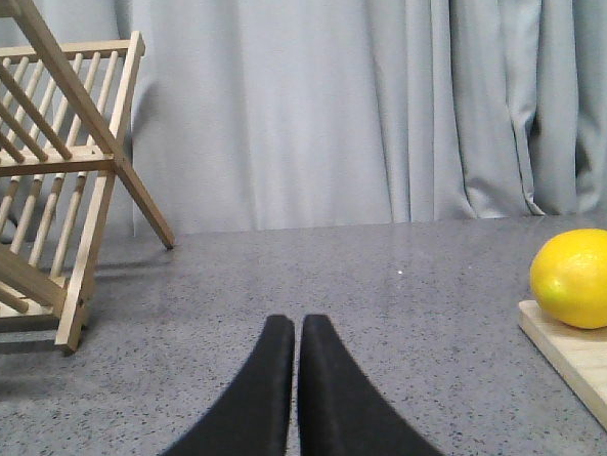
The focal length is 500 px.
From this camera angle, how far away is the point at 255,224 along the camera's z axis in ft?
2.438

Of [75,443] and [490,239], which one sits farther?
[490,239]

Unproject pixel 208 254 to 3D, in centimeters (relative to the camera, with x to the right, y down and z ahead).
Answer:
(-11.9, 3.3, 63.1)

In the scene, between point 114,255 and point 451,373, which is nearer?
point 451,373

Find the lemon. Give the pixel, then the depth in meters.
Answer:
(581, 279), 0.323 meters

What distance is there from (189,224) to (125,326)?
29.8 centimetres

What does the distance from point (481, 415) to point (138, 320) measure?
0.297 metres

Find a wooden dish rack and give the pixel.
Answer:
[42,187]

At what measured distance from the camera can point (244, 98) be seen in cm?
70.5

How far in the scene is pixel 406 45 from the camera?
25.70 inches

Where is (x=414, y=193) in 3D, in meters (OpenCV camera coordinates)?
(0.155, -0.049, 0.710)

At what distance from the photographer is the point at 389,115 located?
0.699 meters

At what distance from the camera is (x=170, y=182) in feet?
2.330

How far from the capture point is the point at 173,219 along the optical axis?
28.61 inches

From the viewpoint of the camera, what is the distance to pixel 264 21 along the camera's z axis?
67.5 centimetres

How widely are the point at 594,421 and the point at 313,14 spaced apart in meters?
0.550

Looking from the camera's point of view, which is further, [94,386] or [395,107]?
[395,107]

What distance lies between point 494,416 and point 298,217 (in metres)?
0.469

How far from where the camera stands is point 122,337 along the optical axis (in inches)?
16.83
